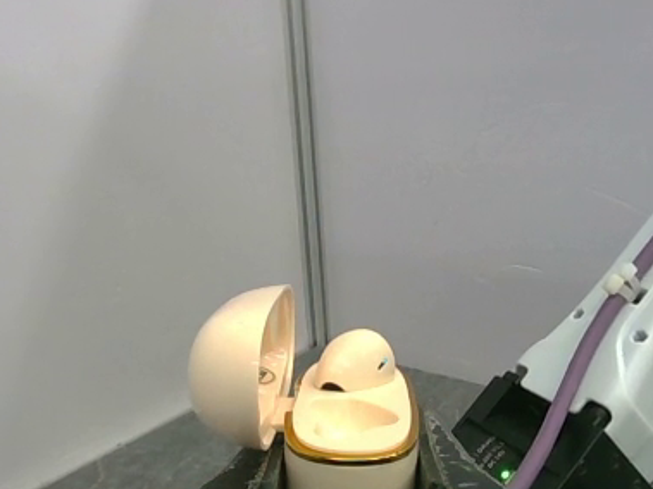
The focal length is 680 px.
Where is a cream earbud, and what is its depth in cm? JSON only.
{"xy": [359, 360], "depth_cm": 12.6}
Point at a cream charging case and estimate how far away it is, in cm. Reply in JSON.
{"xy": [350, 441], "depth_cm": 10.4}
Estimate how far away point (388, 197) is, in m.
1.007
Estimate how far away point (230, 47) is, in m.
0.912
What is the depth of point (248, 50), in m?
0.942
